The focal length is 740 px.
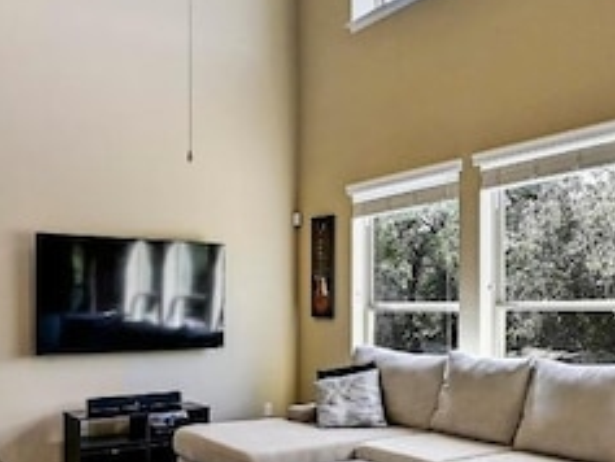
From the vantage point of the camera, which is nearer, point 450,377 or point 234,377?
point 450,377

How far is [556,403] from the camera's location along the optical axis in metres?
3.60

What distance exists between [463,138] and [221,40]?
7.19ft

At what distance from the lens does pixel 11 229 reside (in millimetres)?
4889

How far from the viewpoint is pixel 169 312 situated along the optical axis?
17.6ft

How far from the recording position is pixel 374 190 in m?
5.45

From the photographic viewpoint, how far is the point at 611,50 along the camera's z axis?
155 inches

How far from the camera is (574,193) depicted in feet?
13.9

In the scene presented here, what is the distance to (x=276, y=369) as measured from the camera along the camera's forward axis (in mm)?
6001

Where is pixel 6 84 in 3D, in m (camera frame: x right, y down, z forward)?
(-1.98, -0.94, 4.96)

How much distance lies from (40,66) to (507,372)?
361 cm

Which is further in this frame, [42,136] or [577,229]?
[42,136]

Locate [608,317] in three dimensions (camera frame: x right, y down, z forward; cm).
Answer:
(161, 48, 399)

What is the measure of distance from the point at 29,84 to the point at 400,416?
3263 mm

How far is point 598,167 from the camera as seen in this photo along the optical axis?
3.99m

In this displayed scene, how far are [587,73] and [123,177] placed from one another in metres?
3.11

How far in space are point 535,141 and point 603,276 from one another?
831mm

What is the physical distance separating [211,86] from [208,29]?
1.40ft

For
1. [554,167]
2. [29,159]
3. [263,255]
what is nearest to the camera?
[554,167]

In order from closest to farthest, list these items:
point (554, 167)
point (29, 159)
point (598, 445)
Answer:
point (598, 445), point (554, 167), point (29, 159)

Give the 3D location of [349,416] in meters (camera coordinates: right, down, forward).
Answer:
(0.25, 1.12, 4.34)

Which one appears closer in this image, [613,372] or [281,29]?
[613,372]

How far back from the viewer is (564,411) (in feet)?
11.6
